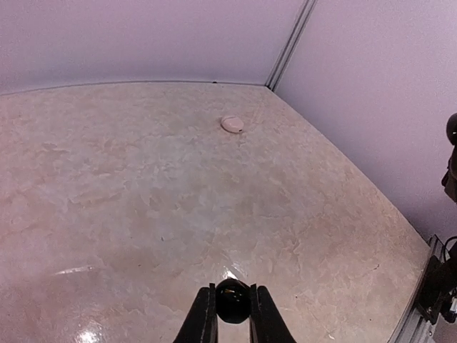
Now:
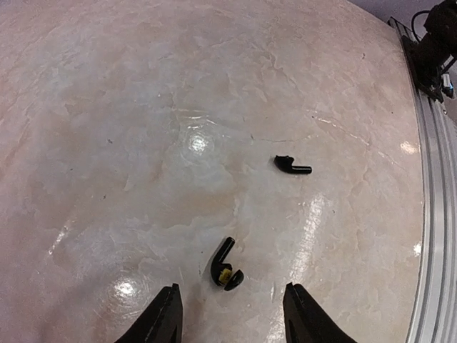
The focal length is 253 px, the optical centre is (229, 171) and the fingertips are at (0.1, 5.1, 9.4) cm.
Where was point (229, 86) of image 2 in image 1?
[252, 250]
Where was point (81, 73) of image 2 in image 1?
[170, 184]
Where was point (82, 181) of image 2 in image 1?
[132, 248]
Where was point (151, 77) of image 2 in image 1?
[209, 217]
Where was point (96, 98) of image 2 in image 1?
[169, 207]
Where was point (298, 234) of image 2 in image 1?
out of view
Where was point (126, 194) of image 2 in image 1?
[152, 272]
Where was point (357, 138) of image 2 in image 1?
[322, 326]
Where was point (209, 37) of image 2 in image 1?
[263, 208]
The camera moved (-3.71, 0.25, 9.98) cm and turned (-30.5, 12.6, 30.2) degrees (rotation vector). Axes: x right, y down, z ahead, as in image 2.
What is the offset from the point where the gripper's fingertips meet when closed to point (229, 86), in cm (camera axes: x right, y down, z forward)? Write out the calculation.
Match in image 1: (252, 250)
Lens distortion: too large to triangulate
Estimated depth ≈ 22.8 cm
Right of the camera ≈ 0.0 cm
Down from the camera ≈ -8.0 cm
From the fingertips = (right, down, depth) − fingertips = (0.0, -8.0, 22.8) − (0.1, 5.1, 9.4) = (-0.1, -13.1, 13.4) cm
Would the fingertips close on that exact spot? no
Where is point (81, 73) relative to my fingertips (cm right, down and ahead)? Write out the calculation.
Match in image 1: (170, 184)
Lens distortion: too large to triangulate
Estimated depth ≈ 20.4 cm
Right of the camera ≈ -14.5 cm
Down from the camera ≈ -9.5 cm
From the fingertips = (right, down, depth) − fingertips = (-14.5, -9.5, 20.4) − (0.1, 5.1, 9.4) = (-14.6, -14.6, 11.0) cm
Would the fingertips close on that exact spot? no
